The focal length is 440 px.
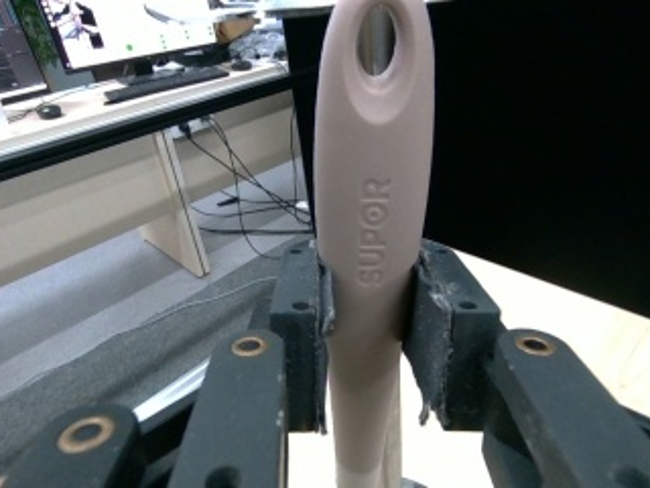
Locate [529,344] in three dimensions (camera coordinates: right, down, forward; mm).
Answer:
(34, 17, 73)

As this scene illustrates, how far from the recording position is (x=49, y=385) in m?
1.49

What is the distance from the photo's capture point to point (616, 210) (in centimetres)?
113.8

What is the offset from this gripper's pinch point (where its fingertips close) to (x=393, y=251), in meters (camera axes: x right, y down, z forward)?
(0.003, -0.006, -0.023)

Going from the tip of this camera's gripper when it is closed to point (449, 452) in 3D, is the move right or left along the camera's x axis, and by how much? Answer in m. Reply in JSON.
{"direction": "right", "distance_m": 0.110}

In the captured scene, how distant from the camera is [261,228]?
223.6 centimetres

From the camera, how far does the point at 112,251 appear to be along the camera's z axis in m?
2.22

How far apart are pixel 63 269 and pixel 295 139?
1279 millimetres

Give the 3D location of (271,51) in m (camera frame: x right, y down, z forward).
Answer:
(-0.237, -0.849, 1.947)

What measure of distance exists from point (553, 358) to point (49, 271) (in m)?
2.47

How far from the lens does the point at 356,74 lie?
77mm

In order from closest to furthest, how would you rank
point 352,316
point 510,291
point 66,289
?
point 352,316
point 510,291
point 66,289

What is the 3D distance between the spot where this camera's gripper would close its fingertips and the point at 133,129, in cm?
105.8

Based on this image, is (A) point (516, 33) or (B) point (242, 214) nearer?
(A) point (516, 33)

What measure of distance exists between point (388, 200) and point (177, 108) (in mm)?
1122

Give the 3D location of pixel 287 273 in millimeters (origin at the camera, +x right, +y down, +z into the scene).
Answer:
(-8, 6, 91)

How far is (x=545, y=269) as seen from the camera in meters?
1.34

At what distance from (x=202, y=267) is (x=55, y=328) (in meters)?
0.61

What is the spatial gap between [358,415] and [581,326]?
20.46 inches

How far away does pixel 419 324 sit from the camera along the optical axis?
0.301 ft

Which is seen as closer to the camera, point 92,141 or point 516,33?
point 92,141

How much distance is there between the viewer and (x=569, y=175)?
118.3 cm

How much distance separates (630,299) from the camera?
3.941 ft

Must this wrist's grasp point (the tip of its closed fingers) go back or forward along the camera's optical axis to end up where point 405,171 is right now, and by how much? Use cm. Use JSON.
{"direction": "back", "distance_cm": 3.0}

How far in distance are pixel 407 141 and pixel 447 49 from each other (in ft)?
4.38

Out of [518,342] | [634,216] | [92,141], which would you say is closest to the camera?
[518,342]

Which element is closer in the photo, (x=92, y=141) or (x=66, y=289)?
(x=92, y=141)
